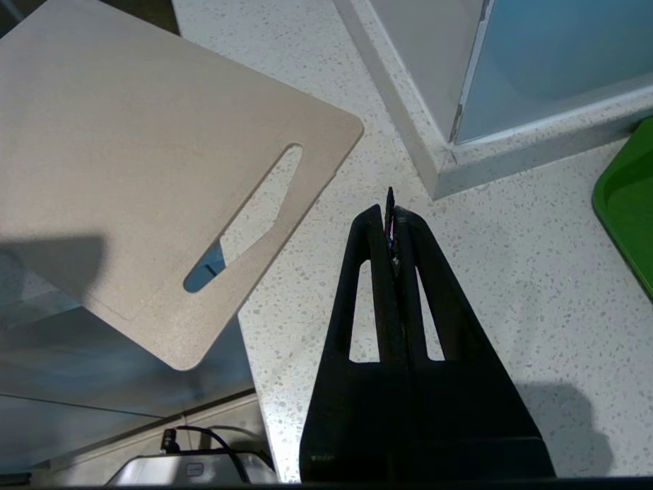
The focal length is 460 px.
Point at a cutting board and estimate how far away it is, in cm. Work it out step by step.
Pixel: (104, 158)
Opposite edges: (32, 270), (189, 42)
Size in the image = √((189 − 32)² + (270 − 42)²) = 277 px
True size ≈ 24.6 cm
Depth = focal length × true size / size in the image = 460 × 24.6 / 277 = 40.9 cm
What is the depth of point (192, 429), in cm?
103.2
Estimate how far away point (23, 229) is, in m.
0.359
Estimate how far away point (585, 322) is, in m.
0.315
